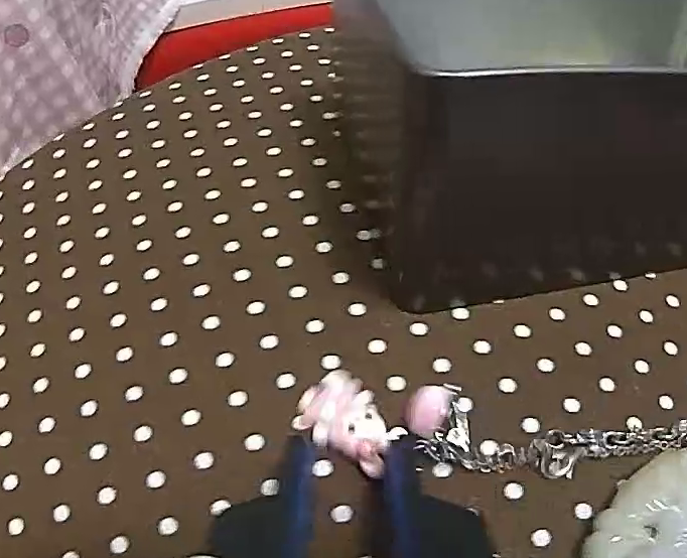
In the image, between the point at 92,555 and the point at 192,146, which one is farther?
the point at 192,146

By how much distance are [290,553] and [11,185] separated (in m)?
0.174

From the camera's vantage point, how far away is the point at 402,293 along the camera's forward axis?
0.511 ft

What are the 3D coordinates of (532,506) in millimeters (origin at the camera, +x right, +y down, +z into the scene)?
(41, 49, 124)

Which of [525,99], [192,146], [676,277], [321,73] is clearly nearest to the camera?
[525,99]

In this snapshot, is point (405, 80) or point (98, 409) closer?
point (405, 80)

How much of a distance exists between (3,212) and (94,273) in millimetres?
51

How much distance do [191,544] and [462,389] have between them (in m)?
0.071

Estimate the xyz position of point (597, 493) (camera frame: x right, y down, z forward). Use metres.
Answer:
(0.056, 0.047, 0.125)

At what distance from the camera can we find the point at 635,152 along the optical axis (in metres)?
0.129

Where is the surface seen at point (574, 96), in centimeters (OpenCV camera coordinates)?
(4.6, -3.7, 11.5)

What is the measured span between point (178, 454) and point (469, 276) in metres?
0.081

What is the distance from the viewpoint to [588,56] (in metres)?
0.213

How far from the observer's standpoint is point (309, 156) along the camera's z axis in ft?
0.663

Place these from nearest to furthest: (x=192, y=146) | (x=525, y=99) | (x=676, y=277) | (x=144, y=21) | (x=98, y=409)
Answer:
(x=525, y=99) → (x=98, y=409) → (x=676, y=277) → (x=192, y=146) → (x=144, y=21)

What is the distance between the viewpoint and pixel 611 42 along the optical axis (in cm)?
20.9

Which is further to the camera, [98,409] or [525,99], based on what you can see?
[98,409]

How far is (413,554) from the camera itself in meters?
0.082

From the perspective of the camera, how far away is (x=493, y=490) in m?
0.127

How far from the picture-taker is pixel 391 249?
153mm

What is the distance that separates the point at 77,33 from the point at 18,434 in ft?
2.211

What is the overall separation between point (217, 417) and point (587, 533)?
0.286 feet

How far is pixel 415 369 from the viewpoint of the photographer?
148 millimetres
